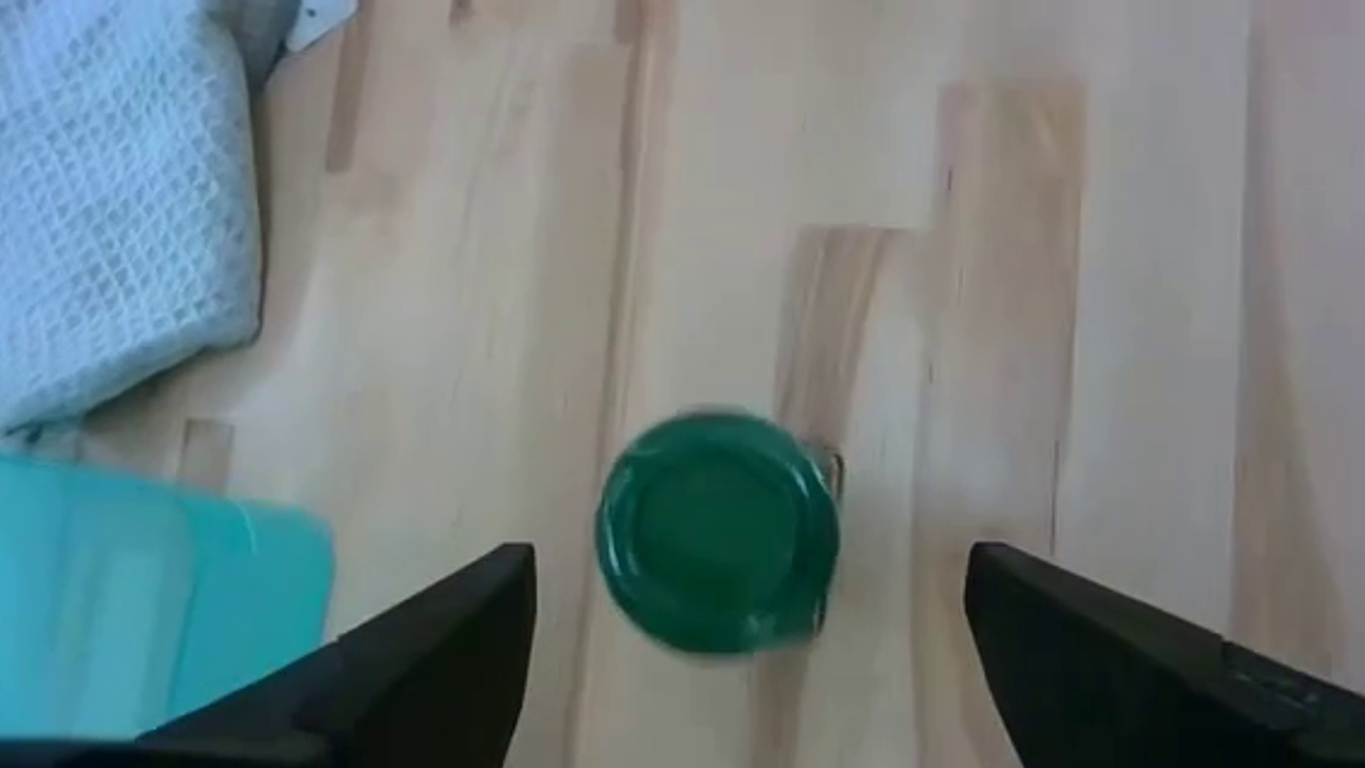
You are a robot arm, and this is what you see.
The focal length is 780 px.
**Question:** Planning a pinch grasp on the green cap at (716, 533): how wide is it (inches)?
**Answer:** 1.8 inches

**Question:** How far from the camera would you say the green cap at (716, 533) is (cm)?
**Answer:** 14.1 centimeters

